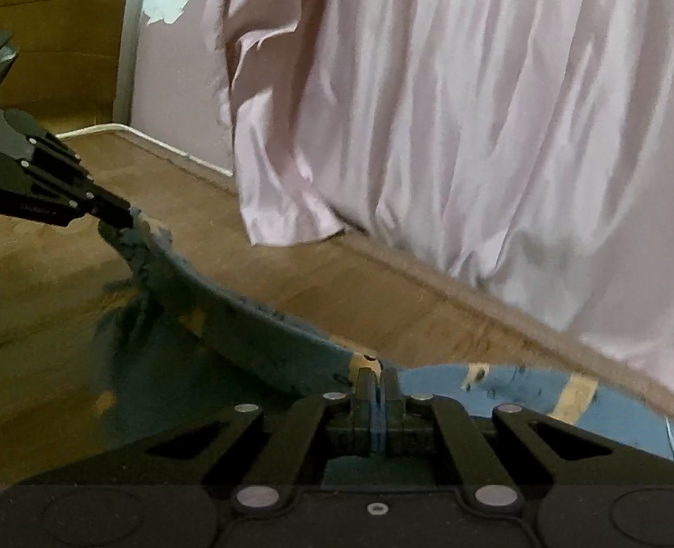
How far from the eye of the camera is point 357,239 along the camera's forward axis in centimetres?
56.6

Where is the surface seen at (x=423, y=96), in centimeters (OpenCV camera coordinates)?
(10.6, -22.6, 47.3)

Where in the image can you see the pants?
(276, 342)

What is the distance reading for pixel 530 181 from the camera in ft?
1.30

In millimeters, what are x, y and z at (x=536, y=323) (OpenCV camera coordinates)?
(231, 58, 428)

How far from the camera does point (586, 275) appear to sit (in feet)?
1.25

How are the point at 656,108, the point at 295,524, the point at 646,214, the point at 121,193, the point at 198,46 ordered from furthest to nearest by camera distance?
the point at 198,46 > the point at 121,193 > the point at 646,214 > the point at 656,108 > the point at 295,524

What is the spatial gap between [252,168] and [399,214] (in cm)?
21.0

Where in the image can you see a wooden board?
(37, 32)

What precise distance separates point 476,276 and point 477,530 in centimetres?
46.8

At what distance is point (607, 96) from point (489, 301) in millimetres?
272

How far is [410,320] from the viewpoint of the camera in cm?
41.5

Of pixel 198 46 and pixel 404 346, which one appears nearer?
pixel 404 346

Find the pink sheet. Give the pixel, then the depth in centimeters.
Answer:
(536,125), 41.1 centimeters

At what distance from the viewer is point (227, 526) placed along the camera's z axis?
1.89 inches

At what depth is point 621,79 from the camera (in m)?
0.28

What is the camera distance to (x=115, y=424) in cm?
24.1

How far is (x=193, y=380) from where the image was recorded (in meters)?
0.28

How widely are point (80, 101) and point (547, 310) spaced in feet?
4.15

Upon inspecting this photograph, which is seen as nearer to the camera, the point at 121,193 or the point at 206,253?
the point at 206,253
